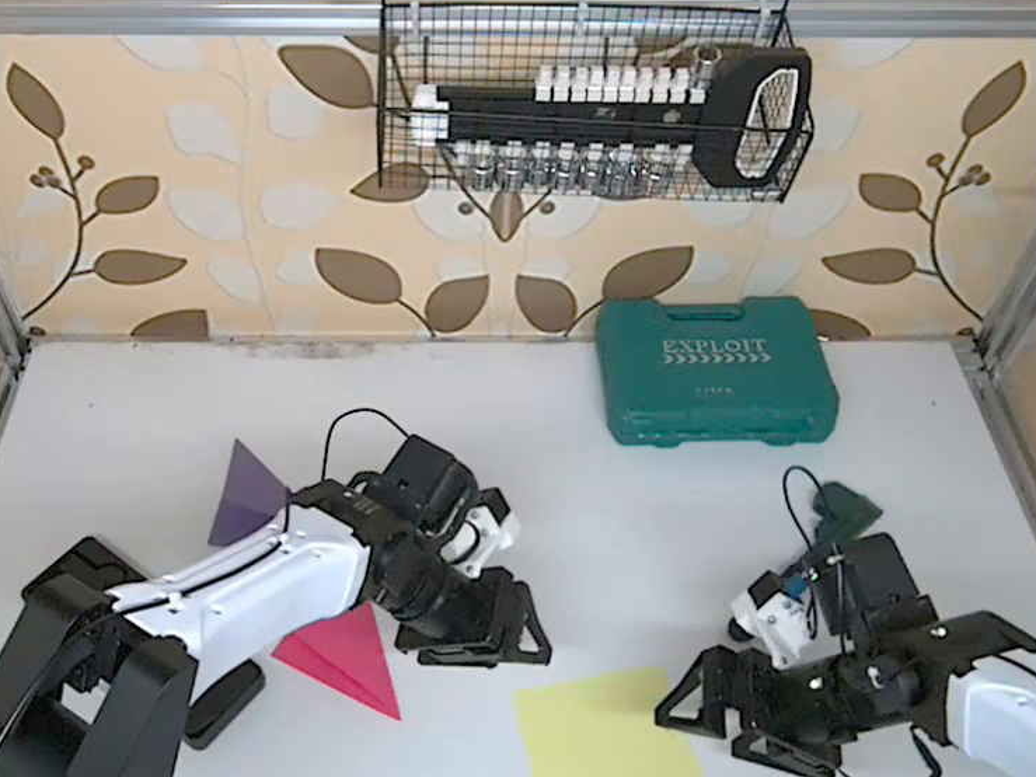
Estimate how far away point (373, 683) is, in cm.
94.4
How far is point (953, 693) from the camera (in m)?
0.600
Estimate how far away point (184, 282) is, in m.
1.203
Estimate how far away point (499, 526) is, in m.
0.858
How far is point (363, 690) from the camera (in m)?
0.936
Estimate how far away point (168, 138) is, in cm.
106.5
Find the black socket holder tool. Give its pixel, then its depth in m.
(729, 117), 0.855 m
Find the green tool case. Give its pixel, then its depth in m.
(715, 368), 1.138 m
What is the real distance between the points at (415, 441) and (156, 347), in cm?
58.5
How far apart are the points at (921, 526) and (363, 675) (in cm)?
59.5
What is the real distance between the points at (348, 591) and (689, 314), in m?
0.697
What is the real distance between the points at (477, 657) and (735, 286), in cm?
63.0
